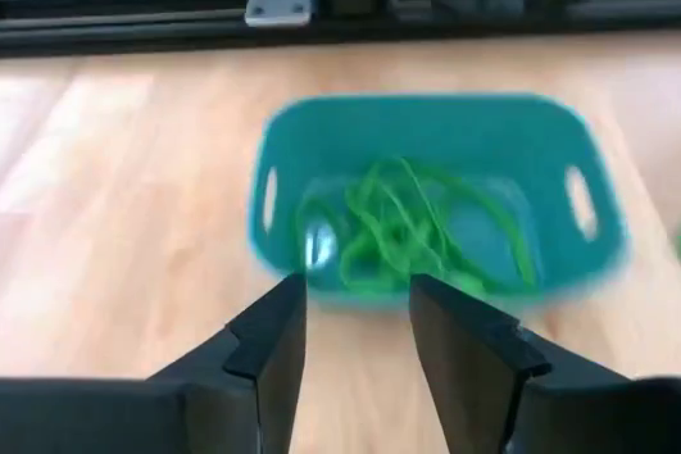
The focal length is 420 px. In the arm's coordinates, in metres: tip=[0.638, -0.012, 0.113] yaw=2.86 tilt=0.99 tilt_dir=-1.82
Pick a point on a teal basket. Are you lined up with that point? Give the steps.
Teal basket: pixel (434, 198)
Where the gripper would land if lowered straight down: (355, 403)
Gap right in the image ≈ 0.051 m
Gap up in the image ≈ 0.107 m
Image right, in the arm's axes = (cos(yaw), sin(yaw)) = (cos(2.86), sin(2.86)) = (-0.961, 0.278)
Image up, in the arm's axes = (-sin(yaw), cos(yaw)) = (-0.278, -0.961)
Move = gap right · image right + gap up · image up = 0.051 · (-0.961, 0.278) + 0.107 · (-0.278, -0.961) = (-0.079, -0.089) m
Target = tip + move = (0.638, -0.012) + (-0.079, -0.089) = (0.559, -0.101) m
Distance to move = √((-0.079)² + (-0.089)²) = 0.119 m
Lined up (within 0.02 m)? 0.119 ≥ 0.02, so no
